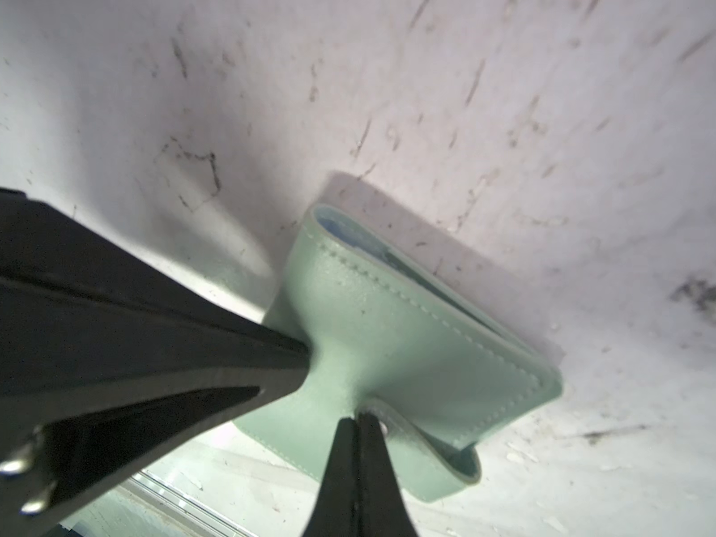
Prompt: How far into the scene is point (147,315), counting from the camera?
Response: 65 mm.

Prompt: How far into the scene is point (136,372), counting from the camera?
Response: 60 mm.

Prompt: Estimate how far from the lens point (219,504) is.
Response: 233 mm.

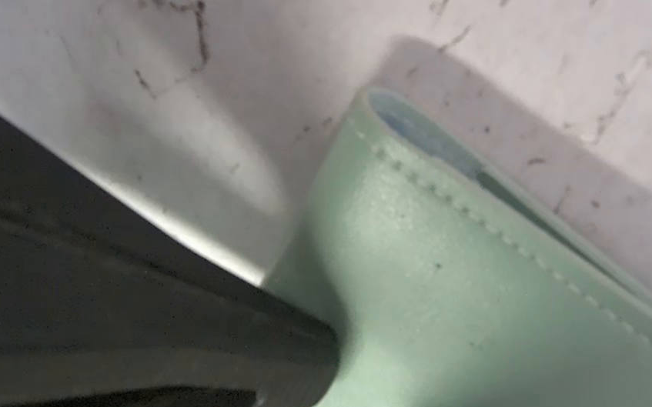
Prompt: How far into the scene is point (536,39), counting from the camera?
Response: 75 mm.

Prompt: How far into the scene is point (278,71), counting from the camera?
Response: 98 mm.

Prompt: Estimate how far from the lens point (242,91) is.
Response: 103 mm.

